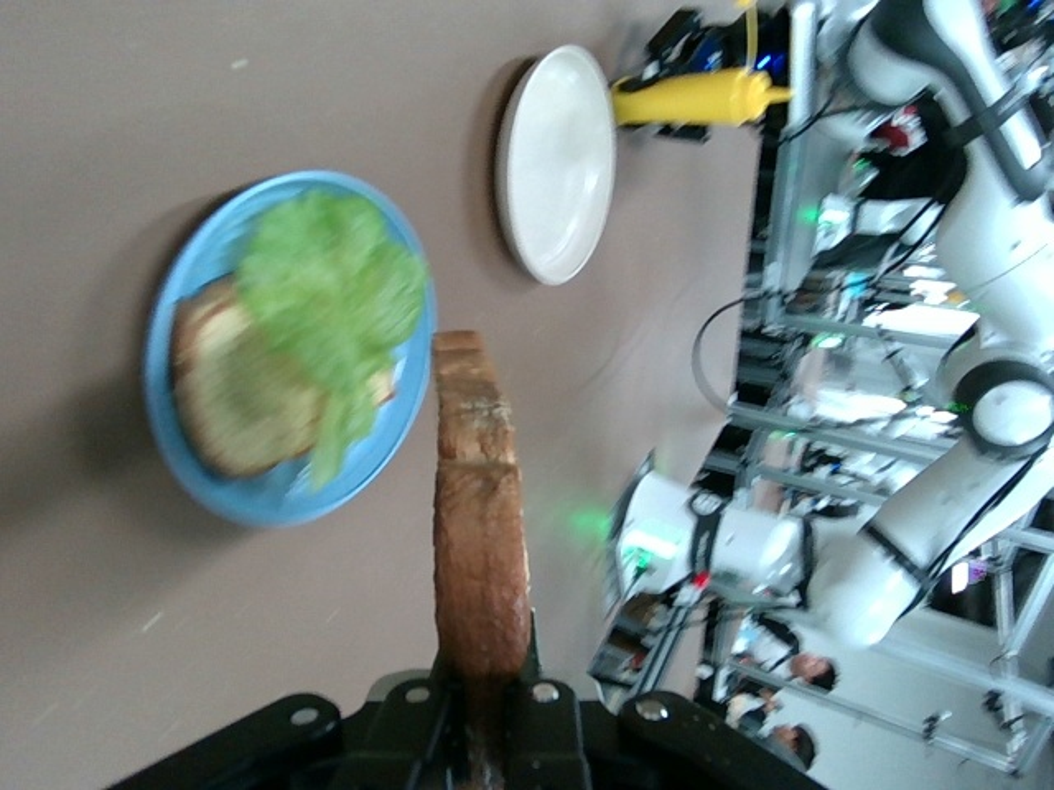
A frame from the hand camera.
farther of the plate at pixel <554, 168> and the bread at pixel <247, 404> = The plate
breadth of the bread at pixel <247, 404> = 5.7 cm
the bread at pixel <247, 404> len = 9.5 cm
